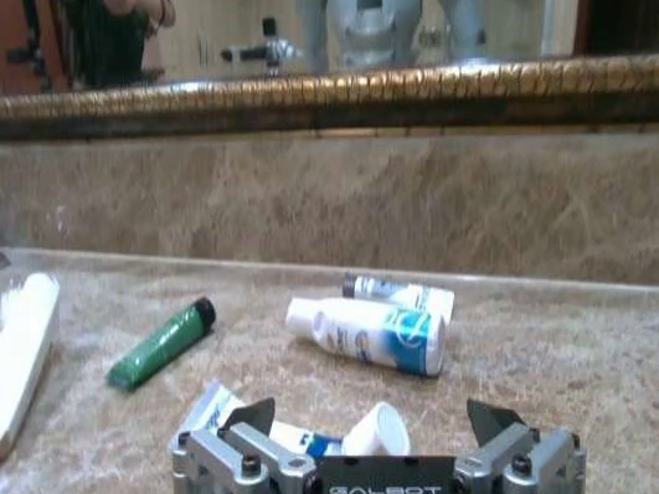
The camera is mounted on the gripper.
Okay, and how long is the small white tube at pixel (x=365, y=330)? 14.0 cm
